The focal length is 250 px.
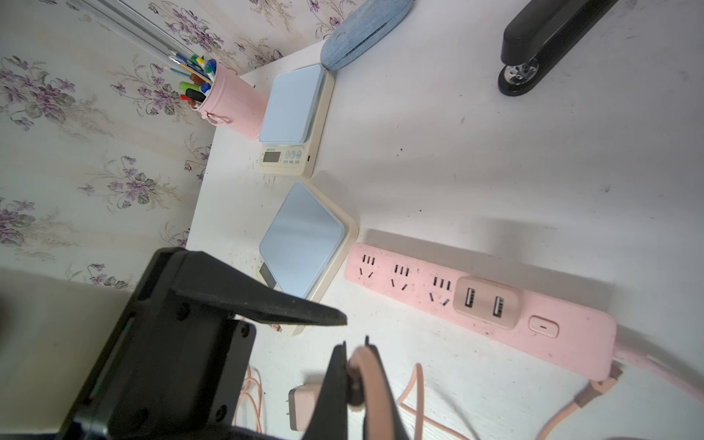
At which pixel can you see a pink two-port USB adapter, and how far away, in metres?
(485,303), 0.171 metres

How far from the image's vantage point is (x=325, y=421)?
0.06 metres

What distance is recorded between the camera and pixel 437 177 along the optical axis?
0.28m

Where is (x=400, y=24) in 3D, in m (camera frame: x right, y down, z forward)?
(0.068, -0.266, 0.362)

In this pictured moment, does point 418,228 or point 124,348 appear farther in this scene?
point 418,228

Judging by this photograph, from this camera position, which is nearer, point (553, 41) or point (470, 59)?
point (553, 41)

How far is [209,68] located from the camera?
1.354 feet

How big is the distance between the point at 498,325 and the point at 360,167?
9.63 inches

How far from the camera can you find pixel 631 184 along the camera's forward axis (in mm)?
195

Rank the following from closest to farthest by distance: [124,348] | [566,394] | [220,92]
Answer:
[124,348] → [566,394] → [220,92]

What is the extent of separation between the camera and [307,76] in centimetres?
40.7

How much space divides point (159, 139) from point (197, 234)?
0.24m

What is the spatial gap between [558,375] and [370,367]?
8.24 inches

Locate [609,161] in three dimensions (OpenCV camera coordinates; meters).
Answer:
(0.212, -0.044, 0.205)

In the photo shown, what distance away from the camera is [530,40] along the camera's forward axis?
0.20 m

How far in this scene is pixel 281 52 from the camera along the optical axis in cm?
55.2

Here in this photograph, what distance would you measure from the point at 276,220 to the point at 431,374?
10.79 inches

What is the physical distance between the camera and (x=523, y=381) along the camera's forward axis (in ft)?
0.68
